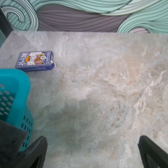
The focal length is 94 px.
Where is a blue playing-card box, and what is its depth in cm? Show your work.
Pixel: (35, 59)
Endpoints: (16, 62), (53, 60)
Apparent span = sqrt((53 - 16)^2 + (62 - 60)^2) = 37 px
Physical span: about 9.9 cm
Depth = focal length * physical span / apparent span = 94 * 9.9 / 37 = 25.2 cm
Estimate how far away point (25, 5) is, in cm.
33.1
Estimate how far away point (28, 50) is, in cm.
31.5
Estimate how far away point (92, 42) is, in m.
0.346
